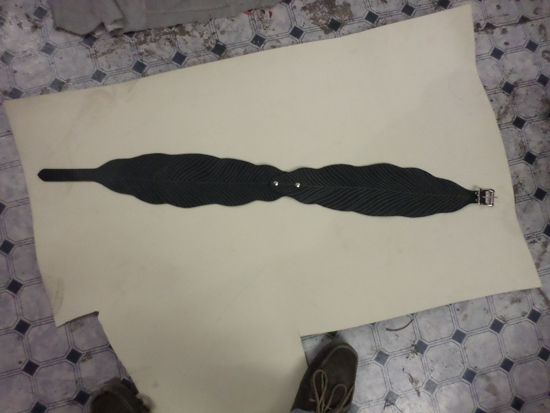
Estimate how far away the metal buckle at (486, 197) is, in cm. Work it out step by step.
Edges: (476, 197), (494, 197)
True size ≈ 4.6 cm
Size in pixels = 494 - 476 = 18 px
Focal length ≈ 400 px
Depth = focal length * true size / size in pixels = 400 * 4.6 / 18 = 102.2 cm
